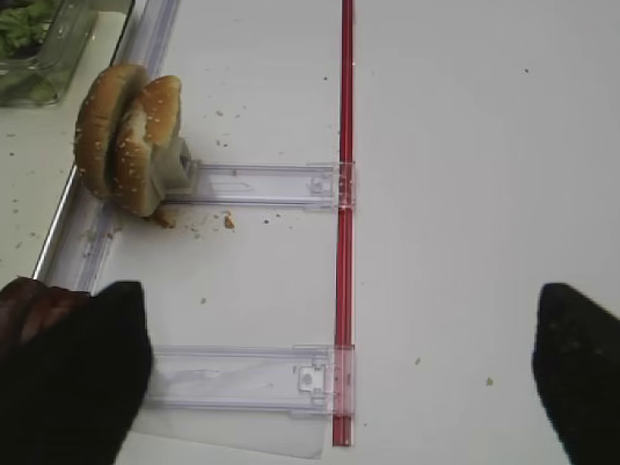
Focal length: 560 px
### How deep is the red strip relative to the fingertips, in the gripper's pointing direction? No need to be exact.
Close to 189 millimeters.

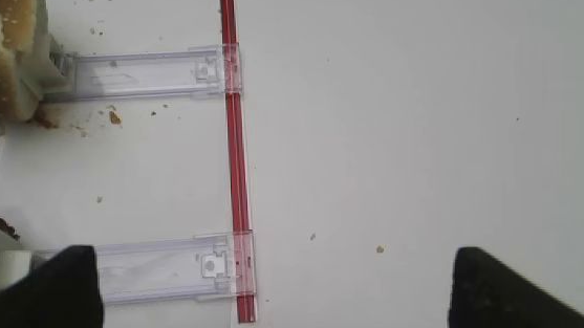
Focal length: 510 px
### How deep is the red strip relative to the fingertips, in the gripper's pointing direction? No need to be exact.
Close to 236 millimeters.

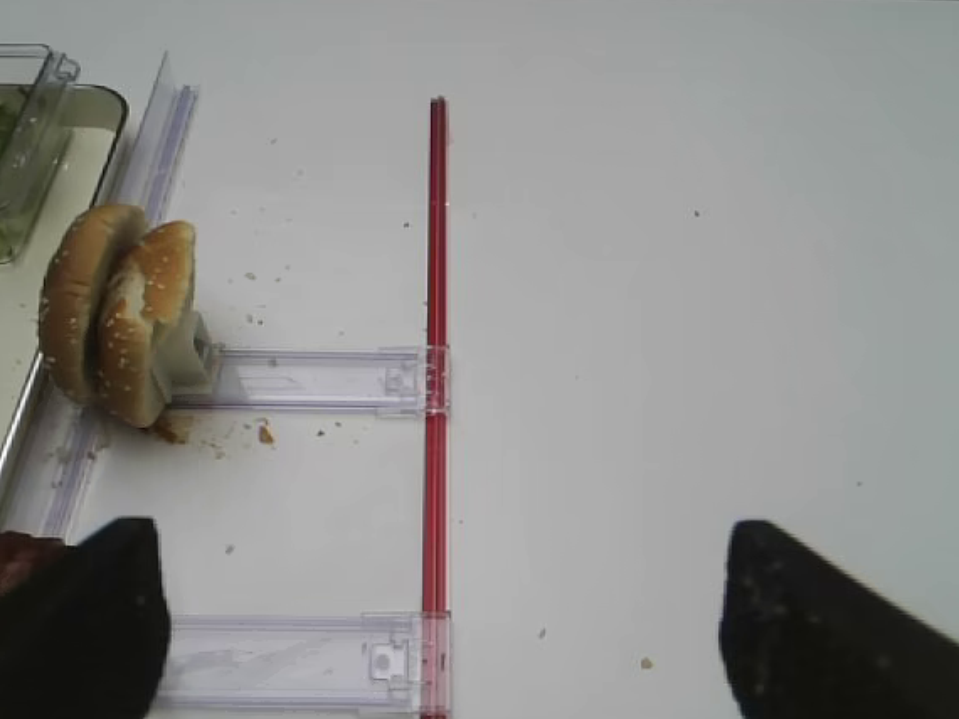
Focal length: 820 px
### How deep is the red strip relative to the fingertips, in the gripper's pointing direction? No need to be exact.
Close to 220 millimeters.

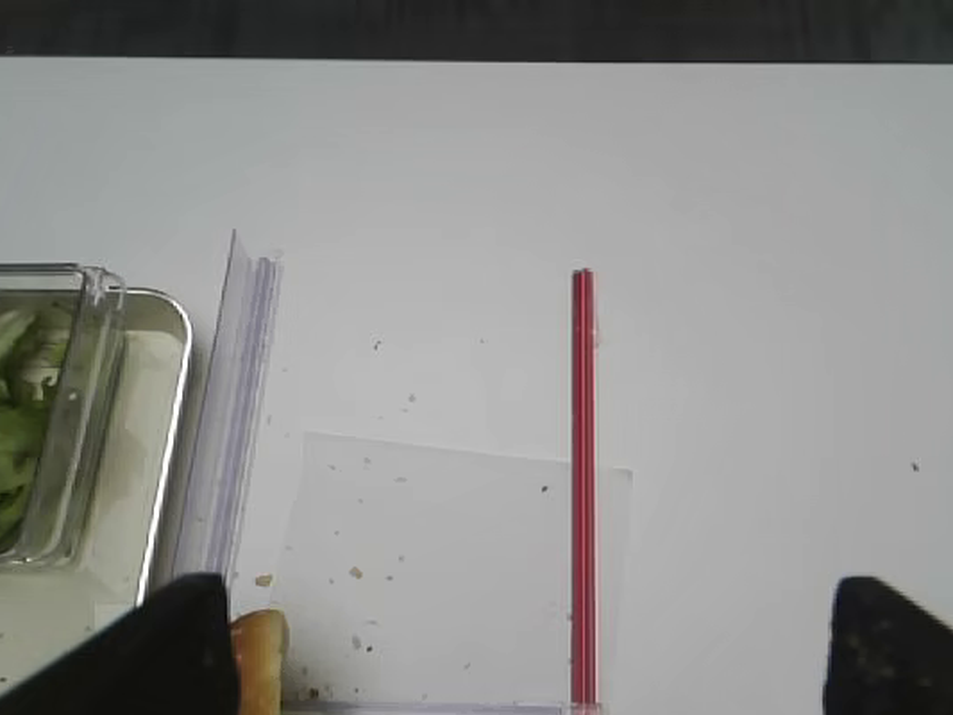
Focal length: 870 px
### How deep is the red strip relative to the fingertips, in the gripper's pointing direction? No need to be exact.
Close to 218 millimeters.

